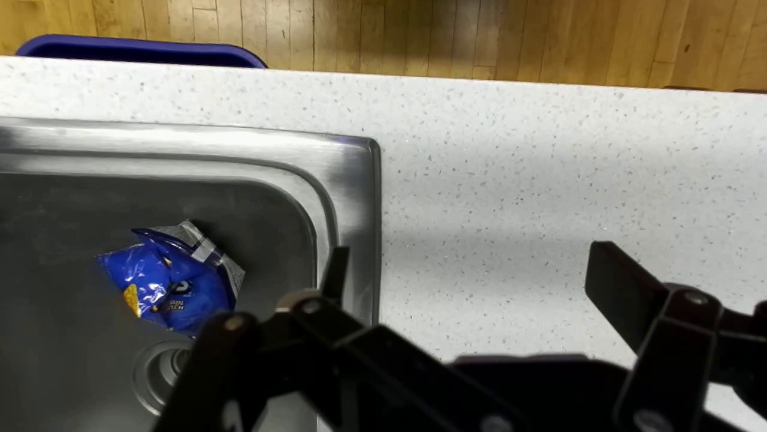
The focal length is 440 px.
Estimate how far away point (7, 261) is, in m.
0.463
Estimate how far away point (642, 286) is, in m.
0.126
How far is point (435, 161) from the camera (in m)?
0.318
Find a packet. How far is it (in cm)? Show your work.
Location: (171, 282)
Edges: (131, 310), (214, 244)
Size in the image = sqrt((214 - 131)**2 + (310 - 244)**2) = 106 px
Actual size ~ 9.8 cm
Depth = focal length * actual size / size in the image = 440 * 9.8 / 106 = 40.7 cm
